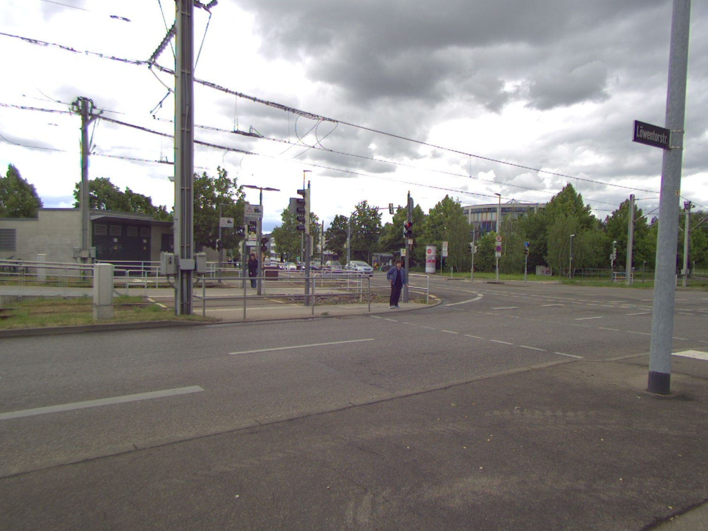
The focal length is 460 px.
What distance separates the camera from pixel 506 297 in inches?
759

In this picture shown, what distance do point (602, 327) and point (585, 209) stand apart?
62999 millimetres

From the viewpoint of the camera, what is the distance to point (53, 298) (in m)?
13.4

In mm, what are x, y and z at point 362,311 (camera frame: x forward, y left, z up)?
(12917, -211, -1225)

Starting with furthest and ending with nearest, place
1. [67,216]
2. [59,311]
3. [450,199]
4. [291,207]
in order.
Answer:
[450,199], [67,216], [291,207], [59,311]

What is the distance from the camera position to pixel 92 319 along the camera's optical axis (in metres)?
9.14

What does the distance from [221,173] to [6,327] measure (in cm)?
2602

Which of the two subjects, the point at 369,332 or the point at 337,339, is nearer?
the point at 337,339

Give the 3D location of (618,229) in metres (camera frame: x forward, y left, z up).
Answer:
(67.67, -37.47, 4.90)

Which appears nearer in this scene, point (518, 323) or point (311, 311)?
point (518, 323)

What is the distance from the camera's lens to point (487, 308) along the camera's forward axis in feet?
48.6

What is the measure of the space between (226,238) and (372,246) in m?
46.9

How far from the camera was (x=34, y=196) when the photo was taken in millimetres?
40248

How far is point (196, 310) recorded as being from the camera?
39.2ft

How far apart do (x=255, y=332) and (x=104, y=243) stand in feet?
74.3

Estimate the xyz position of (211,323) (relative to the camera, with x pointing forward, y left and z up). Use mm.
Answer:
(10096, 3166, -1243)

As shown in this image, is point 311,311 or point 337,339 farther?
point 311,311

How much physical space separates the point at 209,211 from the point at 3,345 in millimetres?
24173

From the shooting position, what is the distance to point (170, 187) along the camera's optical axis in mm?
10755

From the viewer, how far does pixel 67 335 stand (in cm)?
812

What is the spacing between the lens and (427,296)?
1818 cm

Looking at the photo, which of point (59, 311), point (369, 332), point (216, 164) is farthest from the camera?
point (216, 164)

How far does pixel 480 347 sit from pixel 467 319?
4.04 metres
